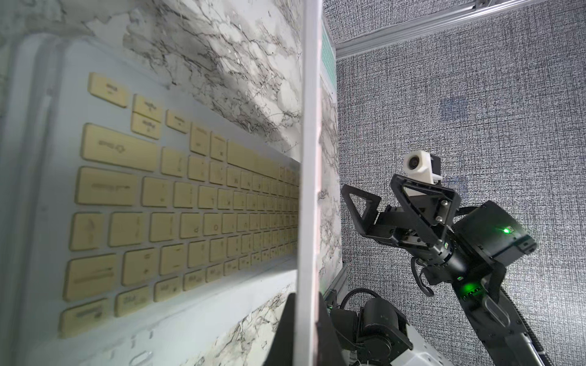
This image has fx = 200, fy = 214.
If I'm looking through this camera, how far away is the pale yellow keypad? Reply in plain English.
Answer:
Roughly 0.116 m from the viewpoint.
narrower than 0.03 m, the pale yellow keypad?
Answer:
yes
